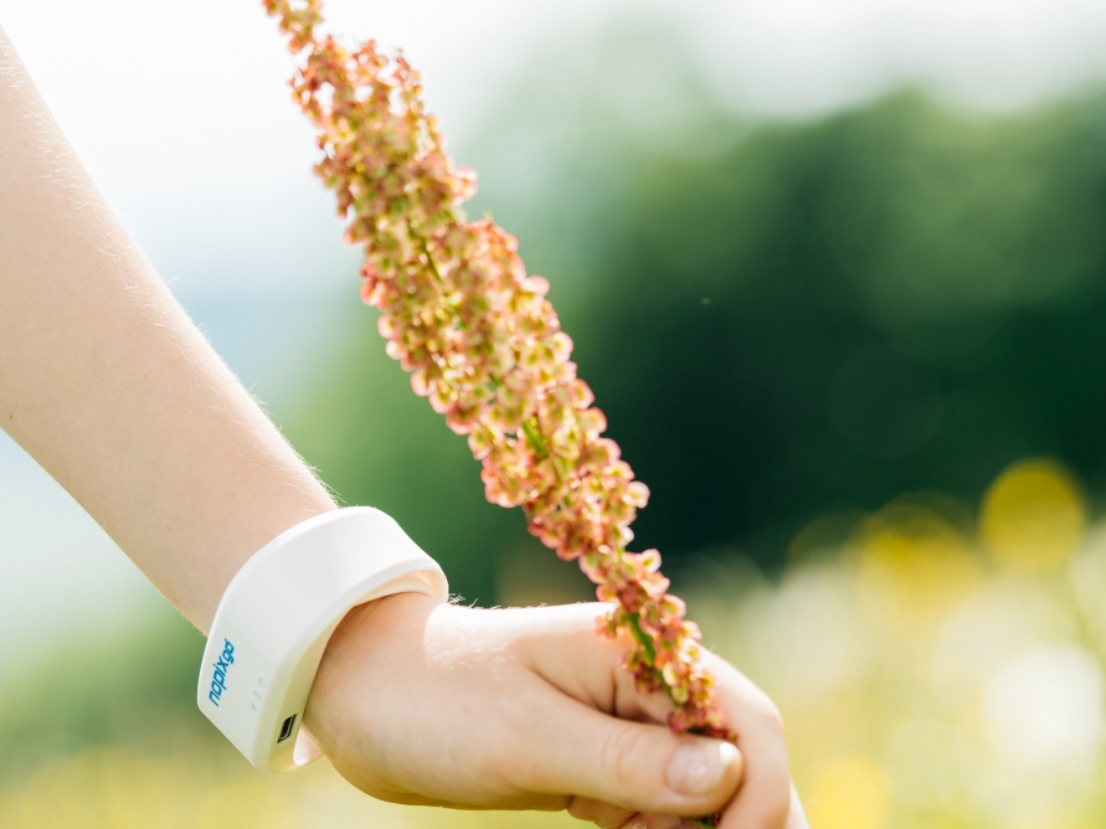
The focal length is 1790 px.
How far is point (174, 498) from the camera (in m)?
0.356
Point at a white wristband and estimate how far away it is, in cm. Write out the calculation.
Position in the image: (298, 626)
Opposite edges: (222, 734), (380, 513)
Size in the image = √((380 - 222)² + (734 - 513)²) = 272 px
True size ≈ 5.3 cm
Distance = focal length · true size / size in the image = 1790 · 5.3 / 272 = 34.9 cm
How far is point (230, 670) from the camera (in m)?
0.353
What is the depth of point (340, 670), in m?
0.351
